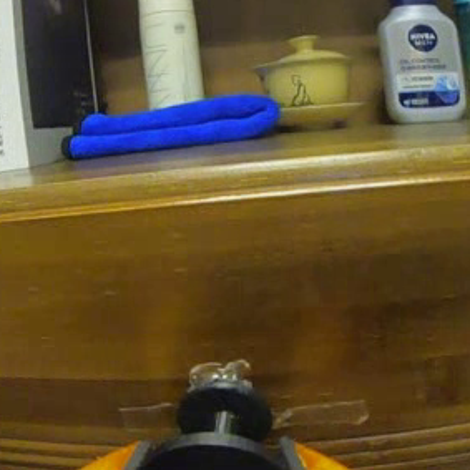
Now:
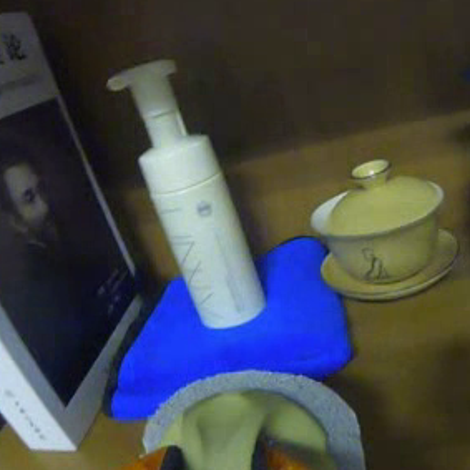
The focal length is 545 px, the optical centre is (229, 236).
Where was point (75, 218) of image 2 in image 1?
[72, 36]
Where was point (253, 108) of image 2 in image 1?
[219, 11]
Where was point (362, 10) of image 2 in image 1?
out of view
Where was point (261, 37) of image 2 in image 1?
out of view
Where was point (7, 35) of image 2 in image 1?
out of view
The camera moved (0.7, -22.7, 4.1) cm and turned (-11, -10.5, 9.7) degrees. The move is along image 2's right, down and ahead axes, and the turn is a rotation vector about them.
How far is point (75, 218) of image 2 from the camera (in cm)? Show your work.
In image 1: (72, 36)
Lens distortion: too large to triangulate
Estimated depth: about 33.5 cm
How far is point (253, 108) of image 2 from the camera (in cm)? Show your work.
In image 1: (219, 11)
Lens distortion: too large to triangulate
Estimated depth: about 37.5 cm
